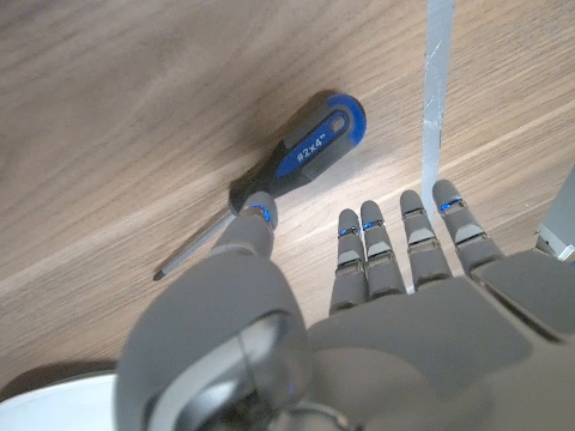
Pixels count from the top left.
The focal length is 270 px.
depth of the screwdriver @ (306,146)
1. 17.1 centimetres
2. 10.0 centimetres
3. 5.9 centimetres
1
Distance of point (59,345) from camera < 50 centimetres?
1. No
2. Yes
2
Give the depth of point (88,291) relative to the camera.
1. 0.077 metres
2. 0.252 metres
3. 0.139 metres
2
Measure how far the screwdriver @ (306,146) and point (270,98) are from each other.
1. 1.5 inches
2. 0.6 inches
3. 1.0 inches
1
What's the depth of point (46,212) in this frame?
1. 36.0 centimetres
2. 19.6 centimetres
2
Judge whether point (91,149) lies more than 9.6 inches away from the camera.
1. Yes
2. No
2
